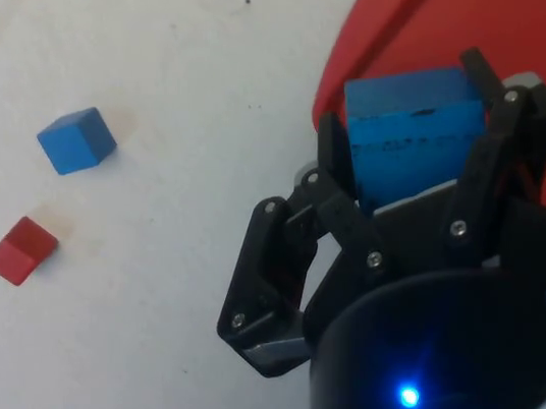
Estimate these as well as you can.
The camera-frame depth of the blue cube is 37 centimeters.
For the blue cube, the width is 4 centimeters.
